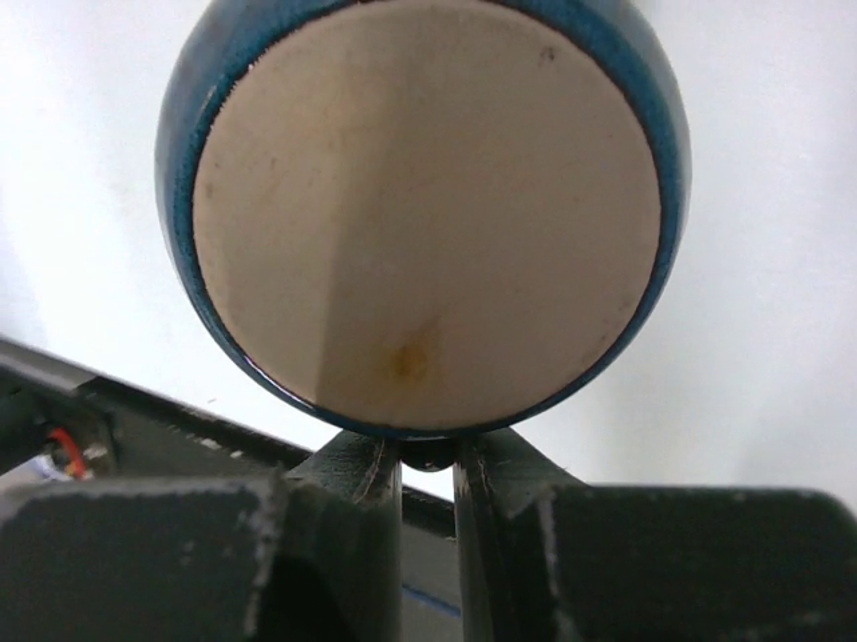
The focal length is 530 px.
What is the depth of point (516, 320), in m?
0.084
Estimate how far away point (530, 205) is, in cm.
7.5
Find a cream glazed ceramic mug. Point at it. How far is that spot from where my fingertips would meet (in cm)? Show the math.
Where the fingertips would meet: at (430, 383), depth: about 14.9 cm
Cream glazed ceramic mug: at (423, 197), depth: about 7.4 cm
Forward = object depth - fingertip depth = 7.4 - 14.9 = -7.5 cm
Right of the fingertips: about 0.0 cm
Down from the fingertips: about -3.5 cm
Straight-line distance = sqrt(forward^2 + right^2 + down^2) = sqrt((-7.5)^2 + 0.0^2 + (-3.5)^2) = 8.3 cm
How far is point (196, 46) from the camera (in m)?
0.072
